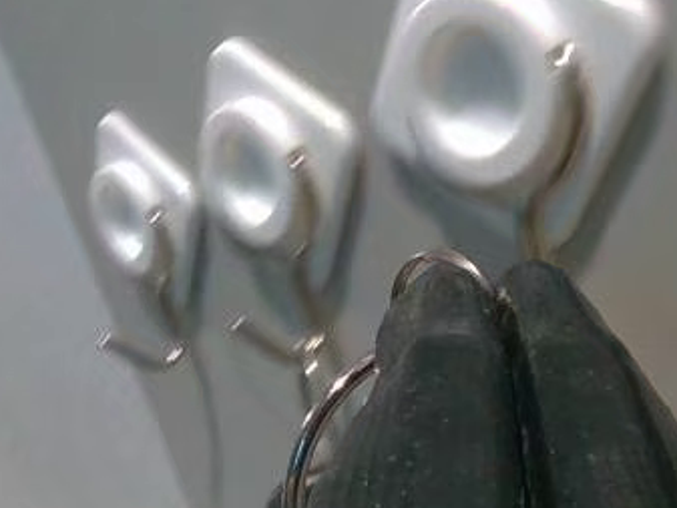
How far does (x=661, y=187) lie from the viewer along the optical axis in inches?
4.39

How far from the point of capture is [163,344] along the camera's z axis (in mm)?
232

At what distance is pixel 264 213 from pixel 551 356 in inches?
3.93

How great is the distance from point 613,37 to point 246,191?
0.085 m

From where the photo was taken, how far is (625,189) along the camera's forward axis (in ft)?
0.378

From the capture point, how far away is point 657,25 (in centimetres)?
10.4

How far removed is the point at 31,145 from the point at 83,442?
0.120 m

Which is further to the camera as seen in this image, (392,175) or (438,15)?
(392,175)

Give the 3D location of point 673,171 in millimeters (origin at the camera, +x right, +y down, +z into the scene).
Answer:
(47, -11, 109)

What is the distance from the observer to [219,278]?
199 mm

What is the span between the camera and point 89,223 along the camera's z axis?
24.1 centimetres

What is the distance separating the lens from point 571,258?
0.126 meters

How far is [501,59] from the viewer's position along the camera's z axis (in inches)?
4.63

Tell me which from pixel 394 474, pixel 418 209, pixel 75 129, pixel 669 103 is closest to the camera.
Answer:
pixel 394 474

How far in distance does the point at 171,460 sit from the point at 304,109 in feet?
0.484

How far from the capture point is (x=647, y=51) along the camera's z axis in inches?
4.12

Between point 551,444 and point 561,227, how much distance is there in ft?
0.212

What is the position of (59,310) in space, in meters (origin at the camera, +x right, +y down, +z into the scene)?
(-0.093, 0.019, 0.283)

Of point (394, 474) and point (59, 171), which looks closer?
point (394, 474)

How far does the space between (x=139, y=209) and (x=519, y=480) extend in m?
0.153

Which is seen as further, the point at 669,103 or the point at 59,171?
the point at 59,171

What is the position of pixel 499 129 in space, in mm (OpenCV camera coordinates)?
(24, -19, 120)

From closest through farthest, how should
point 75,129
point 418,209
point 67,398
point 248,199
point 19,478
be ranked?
point 418,209 < point 248,199 < point 75,129 < point 67,398 < point 19,478
